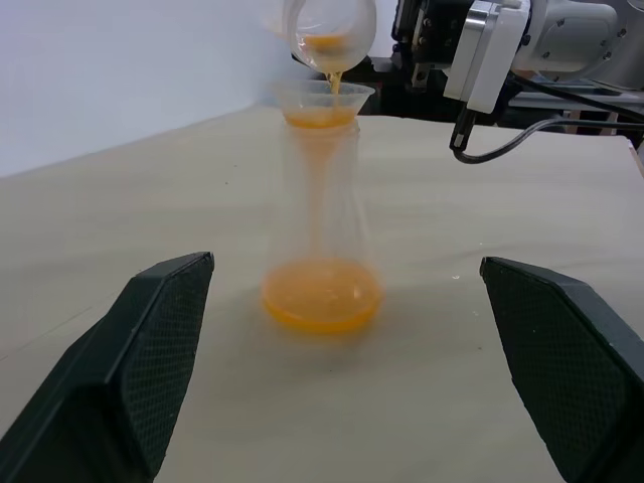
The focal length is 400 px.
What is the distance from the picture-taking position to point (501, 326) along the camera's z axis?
0.302 feet

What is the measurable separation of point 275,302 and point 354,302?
5.5cm

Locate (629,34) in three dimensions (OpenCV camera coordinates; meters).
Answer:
(0.186, -0.125, 0.235)

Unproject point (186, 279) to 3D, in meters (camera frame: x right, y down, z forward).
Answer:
(-0.028, 0.008, 0.082)

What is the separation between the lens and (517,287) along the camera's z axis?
85 millimetres

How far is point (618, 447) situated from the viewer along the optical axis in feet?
0.191

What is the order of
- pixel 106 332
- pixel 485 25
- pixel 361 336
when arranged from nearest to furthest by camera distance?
pixel 106 332, pixel 485 25, pixel 361 336

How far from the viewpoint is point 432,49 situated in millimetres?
232

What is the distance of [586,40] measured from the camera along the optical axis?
0.233 metres

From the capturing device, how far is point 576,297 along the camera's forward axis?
0.230 feet

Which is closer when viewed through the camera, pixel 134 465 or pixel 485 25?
pixel 134 465

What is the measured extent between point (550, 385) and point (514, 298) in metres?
0.020

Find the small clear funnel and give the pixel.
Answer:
[323,102]

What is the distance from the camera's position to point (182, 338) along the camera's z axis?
0.256 feet

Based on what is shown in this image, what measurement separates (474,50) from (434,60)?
4.4cm

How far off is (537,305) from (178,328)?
7.0 centimetres

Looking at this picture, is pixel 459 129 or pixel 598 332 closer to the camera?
pixel 598 332

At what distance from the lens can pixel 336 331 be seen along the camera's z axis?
263 mm
